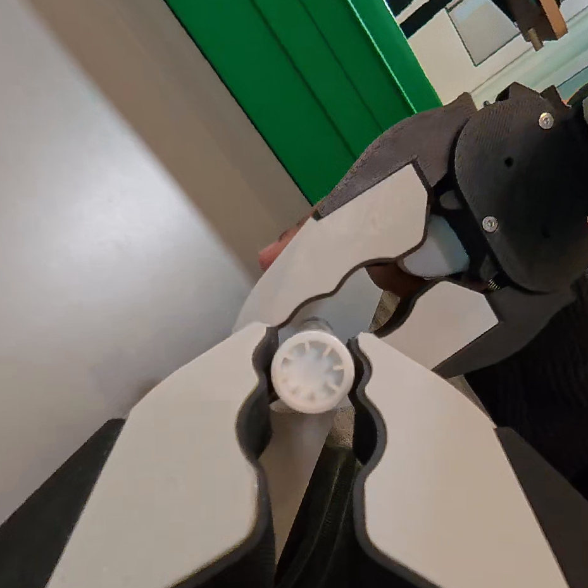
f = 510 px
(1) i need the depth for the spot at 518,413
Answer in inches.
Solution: roughly 12.3 inches
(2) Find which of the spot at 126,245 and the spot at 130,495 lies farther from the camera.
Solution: the spot at 126,245
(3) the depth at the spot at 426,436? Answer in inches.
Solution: roughly 3.4 inches
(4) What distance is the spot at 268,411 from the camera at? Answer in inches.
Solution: roughly 4.0 inches
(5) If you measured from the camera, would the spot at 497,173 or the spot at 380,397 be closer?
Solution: the spot at 380,397
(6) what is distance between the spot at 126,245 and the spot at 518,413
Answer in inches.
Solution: roughly 9.9 inches
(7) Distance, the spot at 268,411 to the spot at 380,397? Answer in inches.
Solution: roughly 0.9 inches
